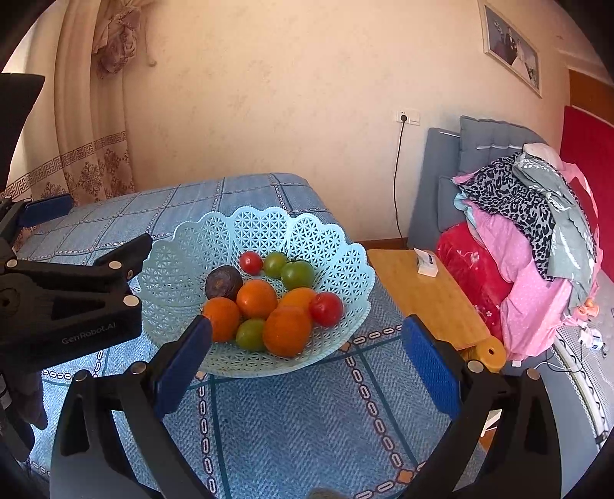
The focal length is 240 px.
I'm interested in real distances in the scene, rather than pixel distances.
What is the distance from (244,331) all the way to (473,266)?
1215mm

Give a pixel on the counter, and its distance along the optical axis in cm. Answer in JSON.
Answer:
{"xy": [292, 415], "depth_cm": 13.9}

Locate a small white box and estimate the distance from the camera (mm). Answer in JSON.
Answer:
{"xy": [426, 262], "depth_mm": 955}

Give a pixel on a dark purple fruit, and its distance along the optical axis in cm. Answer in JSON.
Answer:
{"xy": [223, 282], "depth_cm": 21.1}

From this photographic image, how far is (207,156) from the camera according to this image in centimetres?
106.3

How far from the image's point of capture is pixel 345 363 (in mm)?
181

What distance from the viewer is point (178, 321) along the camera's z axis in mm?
178

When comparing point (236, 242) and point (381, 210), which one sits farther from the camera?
point (381, 210)

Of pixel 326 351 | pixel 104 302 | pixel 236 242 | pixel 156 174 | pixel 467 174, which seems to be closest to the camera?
pixel 104 302

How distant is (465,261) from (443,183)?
466 mm

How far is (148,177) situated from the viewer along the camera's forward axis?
1029 mm

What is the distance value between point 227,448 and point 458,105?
182.2cm

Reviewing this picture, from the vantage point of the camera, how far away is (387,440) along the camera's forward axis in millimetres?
122

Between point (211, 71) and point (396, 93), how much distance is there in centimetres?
98.5

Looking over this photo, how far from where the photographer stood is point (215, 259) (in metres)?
0.26

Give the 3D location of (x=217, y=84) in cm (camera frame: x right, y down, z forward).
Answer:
(-42.9, -79.4, 87.0)

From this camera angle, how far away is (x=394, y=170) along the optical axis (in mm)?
1317

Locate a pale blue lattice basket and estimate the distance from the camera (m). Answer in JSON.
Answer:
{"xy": [200, 246], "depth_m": 0.255}

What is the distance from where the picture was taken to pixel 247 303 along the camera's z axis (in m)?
0.19

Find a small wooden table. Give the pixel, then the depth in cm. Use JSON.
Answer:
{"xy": [430, 292], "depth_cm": 86.2}

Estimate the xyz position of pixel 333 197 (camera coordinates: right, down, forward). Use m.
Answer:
(0.156, -0.300, 1.344)

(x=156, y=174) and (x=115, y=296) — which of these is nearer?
(x=115, y=296)
